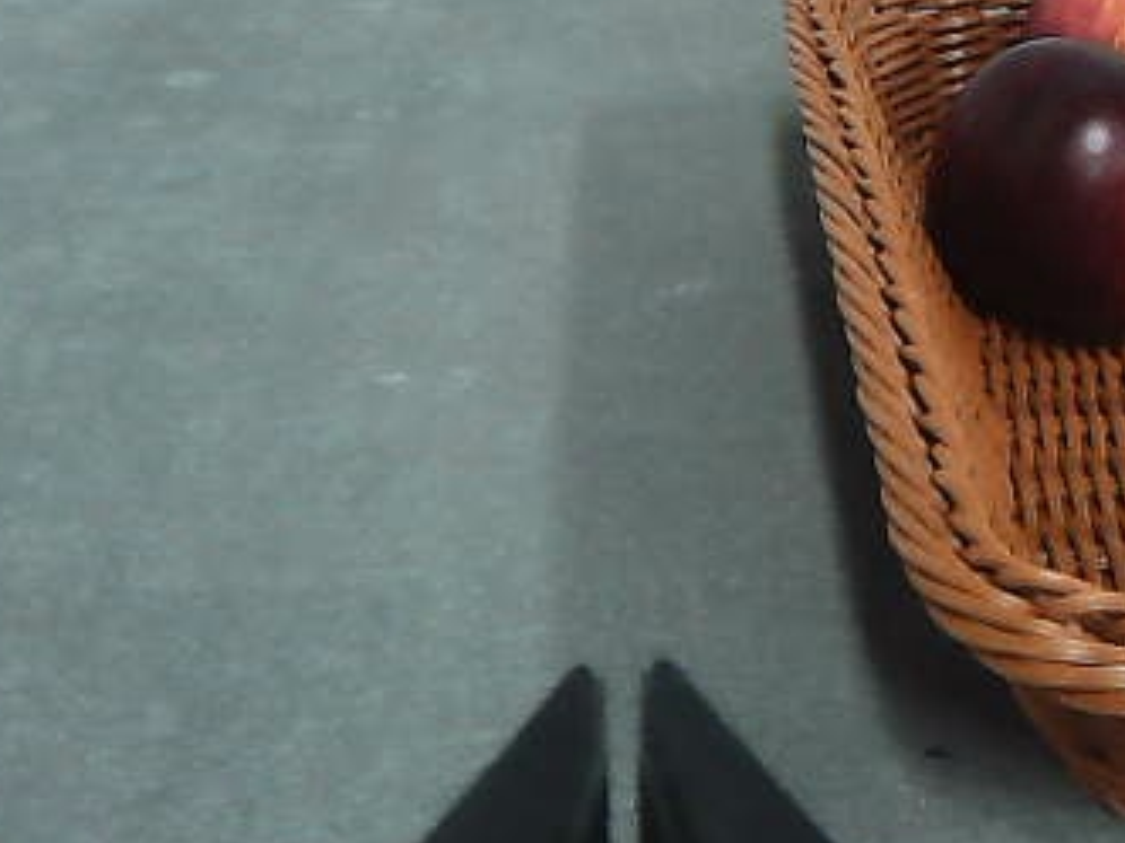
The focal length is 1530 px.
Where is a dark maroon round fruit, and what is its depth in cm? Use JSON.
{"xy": [1069, 204], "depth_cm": 32.6}
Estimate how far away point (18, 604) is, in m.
0.305
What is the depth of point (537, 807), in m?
0.097
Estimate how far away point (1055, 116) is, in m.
0.329
